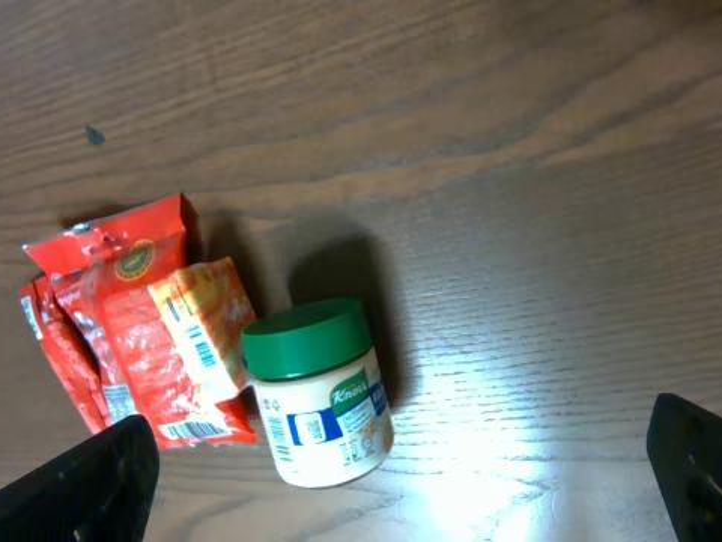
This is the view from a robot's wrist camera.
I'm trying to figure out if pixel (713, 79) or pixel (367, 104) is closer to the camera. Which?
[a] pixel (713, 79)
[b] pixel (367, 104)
a
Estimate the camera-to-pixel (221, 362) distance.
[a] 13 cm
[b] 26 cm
b
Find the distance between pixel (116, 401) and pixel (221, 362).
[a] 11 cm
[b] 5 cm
a
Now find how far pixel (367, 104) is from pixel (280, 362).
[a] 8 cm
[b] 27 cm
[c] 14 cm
c
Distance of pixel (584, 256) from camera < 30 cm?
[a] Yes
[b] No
a
